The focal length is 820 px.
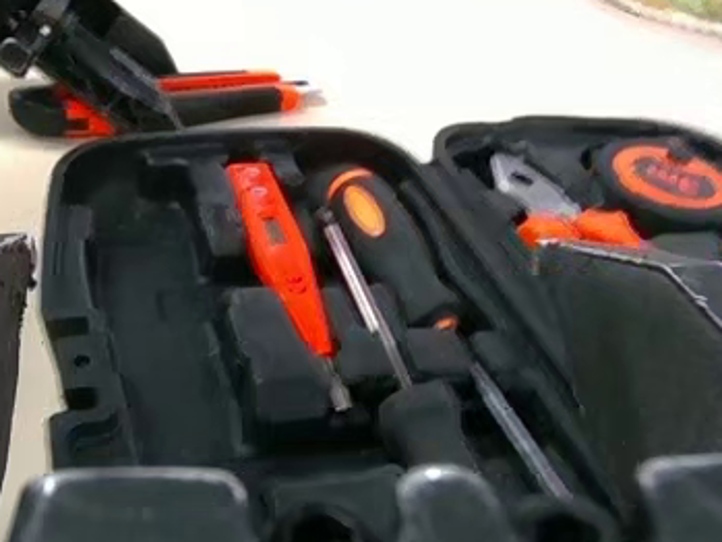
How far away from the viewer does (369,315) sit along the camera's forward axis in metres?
0.253

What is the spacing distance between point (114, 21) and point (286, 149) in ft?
0.335

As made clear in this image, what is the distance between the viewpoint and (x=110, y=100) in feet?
1.078

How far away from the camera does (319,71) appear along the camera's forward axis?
44.1 centimetres

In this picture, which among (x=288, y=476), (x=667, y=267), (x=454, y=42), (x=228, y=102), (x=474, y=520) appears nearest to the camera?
(x=474, y=520)

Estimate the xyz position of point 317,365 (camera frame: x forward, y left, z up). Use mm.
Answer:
(231, 13, -26)

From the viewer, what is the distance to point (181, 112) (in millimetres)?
369

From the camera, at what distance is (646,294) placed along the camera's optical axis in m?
0.084

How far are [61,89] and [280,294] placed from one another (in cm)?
16.8

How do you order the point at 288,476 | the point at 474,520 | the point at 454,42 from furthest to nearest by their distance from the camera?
the point at 454,42, the point at 288,476, the point at 474,520

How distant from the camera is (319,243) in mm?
290

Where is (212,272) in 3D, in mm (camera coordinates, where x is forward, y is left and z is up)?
(271, 50, 0)

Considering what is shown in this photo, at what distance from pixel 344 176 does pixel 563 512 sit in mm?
269

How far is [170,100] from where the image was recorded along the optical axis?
0.368 meters

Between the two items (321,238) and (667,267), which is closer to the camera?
(667,267)

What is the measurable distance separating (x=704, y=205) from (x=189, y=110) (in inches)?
8.57

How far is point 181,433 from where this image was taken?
21.9cm

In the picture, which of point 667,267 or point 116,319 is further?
point 116,319

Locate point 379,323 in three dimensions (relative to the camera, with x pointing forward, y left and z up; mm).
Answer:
(250, -5, -16)

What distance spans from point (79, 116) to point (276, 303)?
0.152m

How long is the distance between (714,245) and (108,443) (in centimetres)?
23.0

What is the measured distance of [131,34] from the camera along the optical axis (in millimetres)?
355

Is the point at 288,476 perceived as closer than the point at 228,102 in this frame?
Yes
